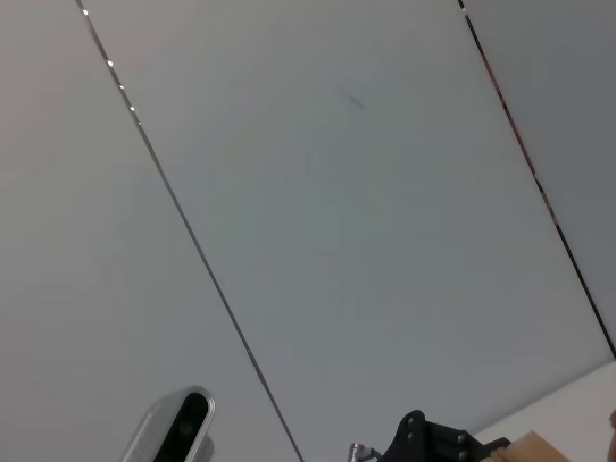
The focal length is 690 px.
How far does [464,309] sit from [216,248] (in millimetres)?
301

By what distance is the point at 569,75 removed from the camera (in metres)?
0.69

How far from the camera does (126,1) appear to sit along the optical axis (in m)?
0.76

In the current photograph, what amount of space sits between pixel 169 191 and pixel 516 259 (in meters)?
0.41

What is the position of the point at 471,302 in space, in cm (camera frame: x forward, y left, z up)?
(81.6, -19.5, -8.6)

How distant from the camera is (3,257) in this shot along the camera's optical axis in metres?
0.76

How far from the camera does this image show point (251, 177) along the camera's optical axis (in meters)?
0.78

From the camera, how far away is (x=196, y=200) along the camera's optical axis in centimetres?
77.4

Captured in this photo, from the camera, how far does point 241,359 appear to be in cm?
78.6

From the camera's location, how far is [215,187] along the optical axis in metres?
0.78

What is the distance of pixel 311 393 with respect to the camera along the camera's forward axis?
0.80m

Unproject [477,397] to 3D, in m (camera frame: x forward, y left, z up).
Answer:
(0.821, -0.203, -0.200)

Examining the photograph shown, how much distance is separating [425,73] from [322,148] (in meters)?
0.15

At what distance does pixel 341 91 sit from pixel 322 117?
3.8 cm

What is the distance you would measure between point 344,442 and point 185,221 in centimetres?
31.4

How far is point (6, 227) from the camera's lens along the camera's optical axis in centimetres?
75.4

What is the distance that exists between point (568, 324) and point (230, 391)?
1.351 feet

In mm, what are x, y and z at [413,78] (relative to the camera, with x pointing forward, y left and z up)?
(797, -123, 178)
